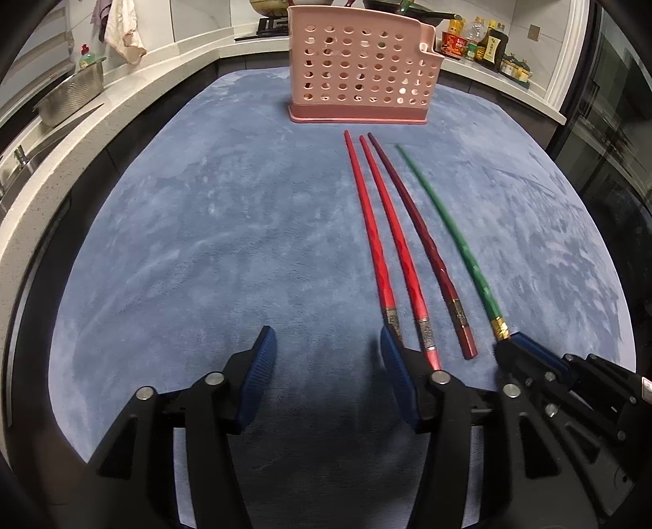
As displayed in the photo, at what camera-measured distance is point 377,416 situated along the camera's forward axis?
0.377 feet

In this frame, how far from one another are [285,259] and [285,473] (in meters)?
0.132

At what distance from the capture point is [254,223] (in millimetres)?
178

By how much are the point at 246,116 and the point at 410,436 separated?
1.201 feet

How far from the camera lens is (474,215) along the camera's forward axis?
0.651 feet

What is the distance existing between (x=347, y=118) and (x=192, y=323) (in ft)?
0.893

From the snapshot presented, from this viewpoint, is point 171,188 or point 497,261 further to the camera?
point 171,188

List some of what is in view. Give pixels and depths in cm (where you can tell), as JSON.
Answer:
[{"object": "blue mat", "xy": [203, 243], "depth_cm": 16.7}, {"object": "dark red chopstick", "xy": [419, 227], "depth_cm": 18.0}, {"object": "steel colander", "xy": [69, 97]}, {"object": "green chopstick", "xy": [448, 227], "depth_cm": 18.6}, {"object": "pink perforated basket", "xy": [359, 77], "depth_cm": 22.3}, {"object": "cloth", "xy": [122, 29]}]

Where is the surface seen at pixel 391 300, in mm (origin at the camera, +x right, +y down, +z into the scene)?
(39, 22, 147)

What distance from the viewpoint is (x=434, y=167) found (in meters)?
0.230

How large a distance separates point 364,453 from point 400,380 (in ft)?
0.201

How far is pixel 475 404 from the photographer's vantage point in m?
0.062

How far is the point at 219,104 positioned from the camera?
305 mm

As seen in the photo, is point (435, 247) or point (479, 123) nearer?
point (435, 247)

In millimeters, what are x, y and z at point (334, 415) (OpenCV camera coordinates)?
(4, 80, 115)

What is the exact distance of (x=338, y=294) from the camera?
152 mm

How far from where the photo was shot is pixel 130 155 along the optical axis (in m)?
0.295
